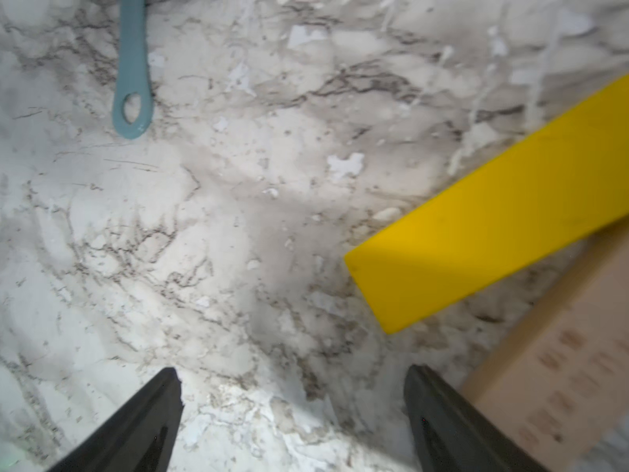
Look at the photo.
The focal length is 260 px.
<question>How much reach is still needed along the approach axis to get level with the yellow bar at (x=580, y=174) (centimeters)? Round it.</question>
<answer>1 cm</answer>
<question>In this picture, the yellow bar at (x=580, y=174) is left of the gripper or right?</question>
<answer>right</answer>
